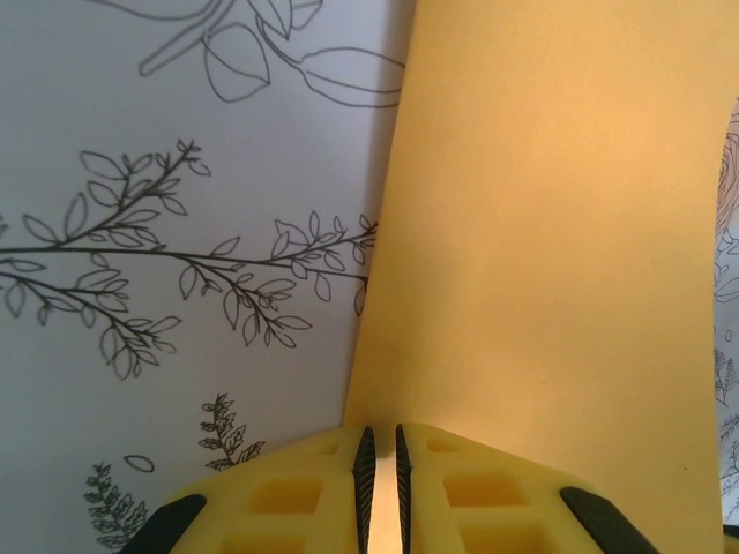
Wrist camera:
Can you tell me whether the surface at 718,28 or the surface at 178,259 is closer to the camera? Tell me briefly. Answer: I'd say the surface at 178,259.
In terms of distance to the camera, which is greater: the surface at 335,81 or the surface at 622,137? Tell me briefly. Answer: the surface at 622,137
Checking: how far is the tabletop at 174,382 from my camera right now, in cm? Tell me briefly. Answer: Around 7.0 cm.
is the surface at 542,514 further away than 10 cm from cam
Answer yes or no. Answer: no
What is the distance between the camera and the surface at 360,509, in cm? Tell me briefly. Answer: I'd estimate 8.0 cm.
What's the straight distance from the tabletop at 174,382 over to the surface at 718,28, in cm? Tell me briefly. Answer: I get 13.6 cm.
